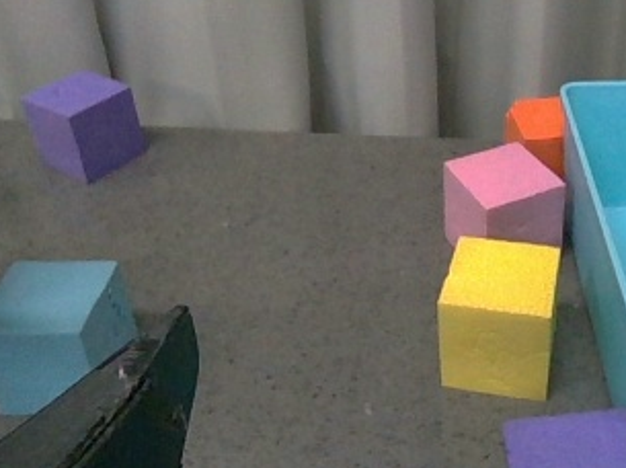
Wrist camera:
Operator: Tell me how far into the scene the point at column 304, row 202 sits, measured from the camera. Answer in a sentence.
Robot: The depth is 62.8 centimeters.
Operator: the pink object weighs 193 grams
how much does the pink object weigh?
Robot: 193 grams
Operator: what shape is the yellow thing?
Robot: a cube
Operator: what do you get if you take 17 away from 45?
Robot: 45 minus 17 is 28.
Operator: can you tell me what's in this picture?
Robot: several colourful foam blocks sit on a speckled grey surface beside a light blue bin, with a pale curtain behind and a dark gripper finger at the lower left.
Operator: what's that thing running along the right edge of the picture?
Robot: a light blue bin
